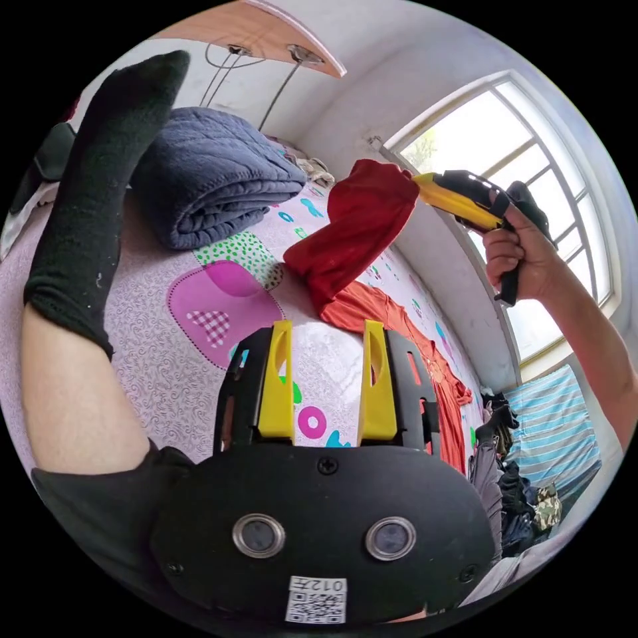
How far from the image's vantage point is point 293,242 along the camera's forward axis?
0.33m

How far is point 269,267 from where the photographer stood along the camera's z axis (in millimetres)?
259

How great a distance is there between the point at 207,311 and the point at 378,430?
18.3 cm

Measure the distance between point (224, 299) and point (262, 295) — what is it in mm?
49

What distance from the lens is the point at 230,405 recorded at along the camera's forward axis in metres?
0.07

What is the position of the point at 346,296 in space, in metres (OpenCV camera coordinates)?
(0.046, -0.053, 0.342)

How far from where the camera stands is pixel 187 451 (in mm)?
102

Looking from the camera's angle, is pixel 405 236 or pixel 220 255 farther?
pixel 405 236

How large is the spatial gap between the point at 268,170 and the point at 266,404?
0.780 ft

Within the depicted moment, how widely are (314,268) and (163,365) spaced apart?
0.710 feet

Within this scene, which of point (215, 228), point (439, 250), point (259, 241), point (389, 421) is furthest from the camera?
point (439, 250)

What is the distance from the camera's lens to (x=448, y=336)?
947mm

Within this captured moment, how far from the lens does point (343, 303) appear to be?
34.1 centimetres

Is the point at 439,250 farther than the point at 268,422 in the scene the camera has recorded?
Yes

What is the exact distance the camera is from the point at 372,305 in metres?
0.41

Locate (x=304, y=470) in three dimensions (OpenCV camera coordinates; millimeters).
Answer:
(-5, 43, 45)

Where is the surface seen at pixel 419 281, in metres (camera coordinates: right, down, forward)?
(0.627, -0.277, 1.084)

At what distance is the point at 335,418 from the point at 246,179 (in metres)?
0.28

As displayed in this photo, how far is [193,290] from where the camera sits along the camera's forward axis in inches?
6.62

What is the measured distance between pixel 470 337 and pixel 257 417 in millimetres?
1627

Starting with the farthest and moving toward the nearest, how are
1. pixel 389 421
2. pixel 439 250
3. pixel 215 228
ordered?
1. pixel 439 250
2. pixel 215 228
3. pixel 389 421

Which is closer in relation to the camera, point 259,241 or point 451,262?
point 259,241

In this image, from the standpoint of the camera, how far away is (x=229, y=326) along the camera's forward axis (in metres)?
0.18
